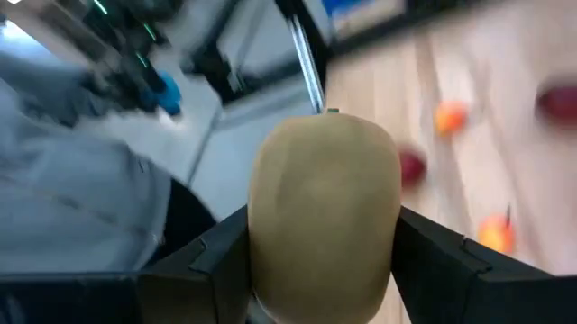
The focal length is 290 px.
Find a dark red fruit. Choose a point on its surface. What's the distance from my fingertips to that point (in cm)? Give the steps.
Where the fingertips would meet: pixel (318, 213), depth ≈ 10.9 cm
Dark red fruit: pixel (413, 166), depth ≈ 32.0 cm
Forward = object depth − fingertip depth = 32.0 − 10.9 = 21.1 cm
Right of the fingertips ≈ 12.5 cm
Down from the fingertips ≈ -1.5 cm
Straight-line distance = √(forward² + right² + down²) = √(21.1² + 12.5² + (-1.5)²) = 24.6 cm
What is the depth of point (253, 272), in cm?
8.8
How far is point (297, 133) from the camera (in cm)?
8.3
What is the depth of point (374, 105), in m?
0.451
